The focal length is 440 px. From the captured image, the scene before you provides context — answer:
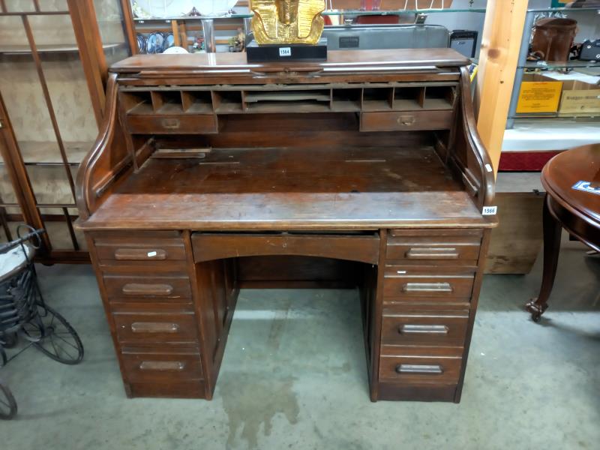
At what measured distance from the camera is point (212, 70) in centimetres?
157

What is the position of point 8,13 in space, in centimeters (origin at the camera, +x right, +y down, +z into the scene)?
(-135, -98, 205)

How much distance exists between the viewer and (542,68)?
7.52 ft

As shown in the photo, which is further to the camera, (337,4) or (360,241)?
(337,4)

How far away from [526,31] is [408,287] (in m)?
1.50

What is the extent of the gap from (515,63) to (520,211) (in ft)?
3.08

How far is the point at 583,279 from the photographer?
2480 millimetres

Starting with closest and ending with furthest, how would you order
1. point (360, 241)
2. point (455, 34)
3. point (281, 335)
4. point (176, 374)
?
point (360, 241)
point (176, 374)
point (281, 335)
point (455, 34)

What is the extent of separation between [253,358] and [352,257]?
832mm

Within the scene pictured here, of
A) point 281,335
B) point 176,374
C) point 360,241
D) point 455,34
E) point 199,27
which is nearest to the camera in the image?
point 360,241

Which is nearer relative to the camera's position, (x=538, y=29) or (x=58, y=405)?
(x=58, y=405)

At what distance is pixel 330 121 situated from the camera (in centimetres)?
190

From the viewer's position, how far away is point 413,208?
1.45 m

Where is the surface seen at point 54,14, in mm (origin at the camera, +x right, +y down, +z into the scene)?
(-1117, -957, 2012)

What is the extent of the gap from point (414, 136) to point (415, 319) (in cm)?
80

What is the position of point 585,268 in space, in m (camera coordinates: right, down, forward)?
(1.66, 0.25, 2.58)

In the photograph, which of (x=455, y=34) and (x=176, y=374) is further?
(x=455, y=34)

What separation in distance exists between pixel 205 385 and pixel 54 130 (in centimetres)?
155

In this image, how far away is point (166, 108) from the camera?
1683mm

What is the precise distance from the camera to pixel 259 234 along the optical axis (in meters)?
1.45

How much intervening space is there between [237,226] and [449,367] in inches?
38.1

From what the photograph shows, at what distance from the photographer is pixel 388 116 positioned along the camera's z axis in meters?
1.62

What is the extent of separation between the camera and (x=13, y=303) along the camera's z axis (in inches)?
69.6
